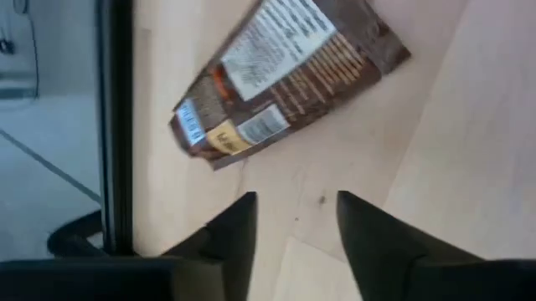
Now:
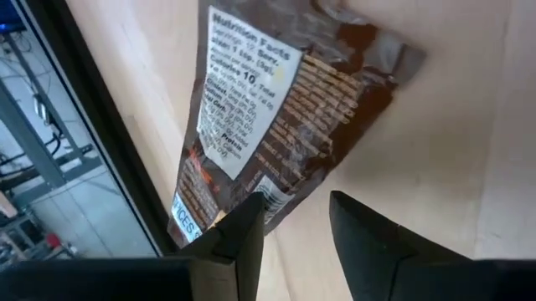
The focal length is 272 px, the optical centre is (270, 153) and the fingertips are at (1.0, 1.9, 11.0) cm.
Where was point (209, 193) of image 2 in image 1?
[221, 105]
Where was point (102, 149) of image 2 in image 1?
[105, 40]
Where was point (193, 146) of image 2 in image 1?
[215, 65]
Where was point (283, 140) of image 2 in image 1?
[297, 84]
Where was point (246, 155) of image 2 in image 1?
[263, 86]
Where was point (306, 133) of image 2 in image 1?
[316, 83]
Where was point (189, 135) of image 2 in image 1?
[215, 60]
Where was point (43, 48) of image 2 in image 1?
out of view
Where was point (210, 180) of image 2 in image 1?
[226, 95]
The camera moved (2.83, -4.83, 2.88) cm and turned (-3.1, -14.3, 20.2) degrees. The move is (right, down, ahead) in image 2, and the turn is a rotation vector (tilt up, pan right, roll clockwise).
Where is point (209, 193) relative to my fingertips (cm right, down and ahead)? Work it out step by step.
Same point in image 1: (221, 105)
Lens distortion: small
Without the rotation = (221, 105) rotated by (3.1, 14.3, -20.2) degrees = (272, 99)
Disparity in y = 99 - 193 = -94 px
Pixels from centre = 99 - 153 = -54 px
Depth = (focal length · move down - pixels from centre · move ahead) / disparity = (272 · (-4.83) - (-54) · 2.88) / (-94) = (-1313.76 - (-155.52)) / (-94) = -1158.24 / (-94) = 12.3 cm
Right of the camera = (x - centre x) · depth / focal length = (209 - 270) · 12.3 / 272 = -2.8 cm
Down from the camera = (y - centre y) · depth / focal length = (193 - 153) · 12.3 / 272 = 1.8 cm
Offset = (right, down, depth) - fingertips = (-2.8, 1.8, 12.3) - (1.0, 1.9, 11.0) = (-3.8, -0.1, 1.3) cm
Between the fingers? maybe
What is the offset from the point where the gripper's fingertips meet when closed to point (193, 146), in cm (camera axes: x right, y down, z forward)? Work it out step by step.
Same point in image 1: (215, 65)
Lens distortion: small
Without the rotation = (215, 65) rotated by (3.1, 14.3, -20.2) degrees = (253, 64)
Disparity in y = 64 - 146 = -82 px
Pixels from centre = 64 - 153 = -89 px
Depth = (focal length · move down - pixels from centre · move ahead) / disparity = (272 · (-4.83) - (-89) · 2.88) / (-82) = (-1313.76 - (-256.32)) / (-82) = -1057.44 / (-82) = 12.9 cm
Right of the camera = (x - centre x) · depth / focal length = (193 - 270) · 12.9 / 272 = -3.7 cm
Down from the camera = (y - centre y) · depth / focal length = (146 - 153) · 12.9 / 272 = -0.3 cm
Offset = (right, down, depth) - fingertips = (-3.7, -0.3, 12.9) - (1.0, 1.9, 11.0) = (-4.7, -2.2, 1.9) cm
Between the fingers? no
